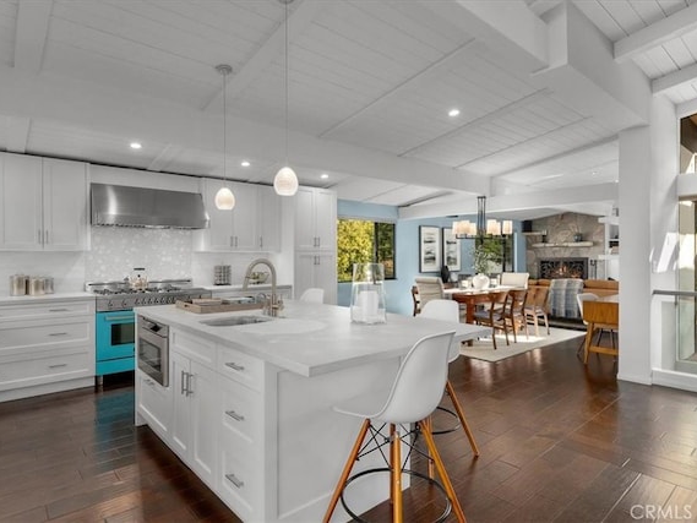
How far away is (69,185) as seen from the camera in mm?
4341

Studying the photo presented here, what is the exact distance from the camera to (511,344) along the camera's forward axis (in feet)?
20.1

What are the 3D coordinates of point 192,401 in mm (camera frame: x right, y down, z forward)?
(-887, 795, 2369)

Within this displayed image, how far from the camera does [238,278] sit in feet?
19.5

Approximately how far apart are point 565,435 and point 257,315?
2353 millimetres

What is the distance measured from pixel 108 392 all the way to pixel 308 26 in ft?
12.2

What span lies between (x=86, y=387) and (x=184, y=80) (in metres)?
3.14

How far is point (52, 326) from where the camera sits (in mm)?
3952

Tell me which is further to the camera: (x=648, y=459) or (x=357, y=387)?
(x=648, y=459)

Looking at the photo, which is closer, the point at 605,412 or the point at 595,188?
the point at 605,412

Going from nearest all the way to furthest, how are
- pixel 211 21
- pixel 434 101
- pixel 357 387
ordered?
1. pixel 357 387
2. pixel 211 21
3. pixel 434 101

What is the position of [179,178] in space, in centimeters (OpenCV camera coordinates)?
(-214, -105, 526)

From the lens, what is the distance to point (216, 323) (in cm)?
250

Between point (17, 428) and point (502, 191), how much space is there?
7035mm

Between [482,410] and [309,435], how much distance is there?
2.12 meters

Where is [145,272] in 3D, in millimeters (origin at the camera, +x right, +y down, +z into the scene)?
(-2500, 135, 5094)

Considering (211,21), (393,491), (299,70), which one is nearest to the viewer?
(393,491)

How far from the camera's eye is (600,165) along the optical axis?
7.00 m

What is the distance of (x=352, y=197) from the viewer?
7.20 meters

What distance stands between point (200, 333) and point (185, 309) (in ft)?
2.71

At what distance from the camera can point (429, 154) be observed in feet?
18.3

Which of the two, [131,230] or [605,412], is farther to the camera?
[131,230]

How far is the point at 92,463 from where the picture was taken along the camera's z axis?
102 inches
